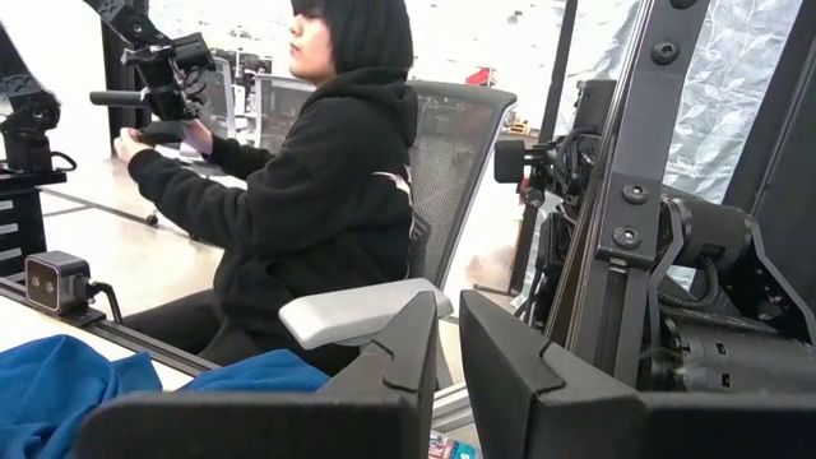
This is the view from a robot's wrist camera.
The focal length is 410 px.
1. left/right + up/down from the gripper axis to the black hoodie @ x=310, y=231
To line the gripper up with the black hoodie @ x=310, y=231 in its own frame, it should move 134 millimetres left and 113 millimetres down.
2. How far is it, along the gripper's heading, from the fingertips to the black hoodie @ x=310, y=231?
In the gripper's forward direction, the gap from the tips to the black hoodie @ x=310, y=231 measures 375 millimetres.
